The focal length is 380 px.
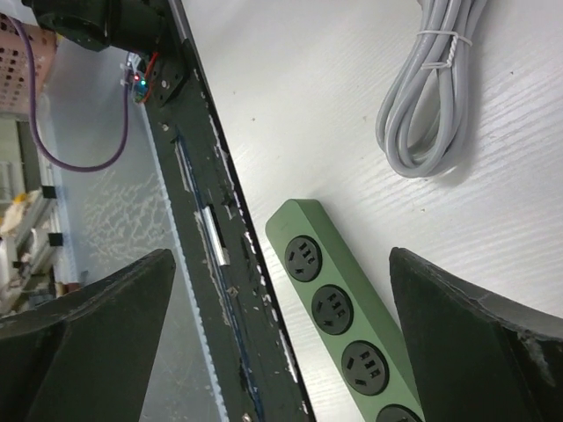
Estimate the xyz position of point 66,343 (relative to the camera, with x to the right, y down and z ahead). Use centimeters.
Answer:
(-4.3, 2.6, 7.5)

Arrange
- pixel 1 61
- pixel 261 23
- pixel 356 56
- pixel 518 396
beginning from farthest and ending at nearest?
1. pixel 1 61
2. pixel 261 23
3. pixel 356 56
4. pixel 518 396

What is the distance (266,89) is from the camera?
0.370 metres

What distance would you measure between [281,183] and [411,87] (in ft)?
0.500

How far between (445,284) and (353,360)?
18.5 cm

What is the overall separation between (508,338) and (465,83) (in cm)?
20.1

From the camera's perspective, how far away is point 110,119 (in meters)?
0.606

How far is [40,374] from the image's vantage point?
0.223 feet

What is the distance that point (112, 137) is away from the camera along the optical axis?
601mm

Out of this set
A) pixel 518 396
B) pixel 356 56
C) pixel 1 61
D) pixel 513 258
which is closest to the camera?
pixel 518 396

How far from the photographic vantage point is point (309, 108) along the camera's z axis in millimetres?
333

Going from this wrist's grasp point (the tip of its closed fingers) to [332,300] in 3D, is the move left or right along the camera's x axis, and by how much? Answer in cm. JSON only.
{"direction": "right", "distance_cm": 3.8}

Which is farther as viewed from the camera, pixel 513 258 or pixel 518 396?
pixel 513 258

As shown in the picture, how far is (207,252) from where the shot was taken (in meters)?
0.420

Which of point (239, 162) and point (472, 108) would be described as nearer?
point (472, 108)

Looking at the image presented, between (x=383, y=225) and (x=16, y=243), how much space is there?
0.957 m

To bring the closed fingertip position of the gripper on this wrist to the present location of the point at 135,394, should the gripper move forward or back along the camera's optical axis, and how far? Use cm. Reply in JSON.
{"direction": "back", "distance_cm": 4.0}

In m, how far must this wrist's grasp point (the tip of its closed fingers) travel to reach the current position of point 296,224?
0.154

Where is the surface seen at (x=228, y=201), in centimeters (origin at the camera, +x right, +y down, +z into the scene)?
(-5.6, -1.0, 40.1)

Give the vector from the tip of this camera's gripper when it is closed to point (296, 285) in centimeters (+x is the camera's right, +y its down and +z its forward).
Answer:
(1.3, 4.2, 15.2)

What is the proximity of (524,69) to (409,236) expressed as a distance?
0.123 metres

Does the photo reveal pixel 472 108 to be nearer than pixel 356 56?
Yes

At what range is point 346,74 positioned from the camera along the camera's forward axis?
307 mm

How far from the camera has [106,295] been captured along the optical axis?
0.312 feet

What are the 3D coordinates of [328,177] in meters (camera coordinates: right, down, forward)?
(0.039, -0.028, 0.318)

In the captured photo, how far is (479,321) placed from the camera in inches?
3.10

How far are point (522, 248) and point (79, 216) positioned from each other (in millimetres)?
692
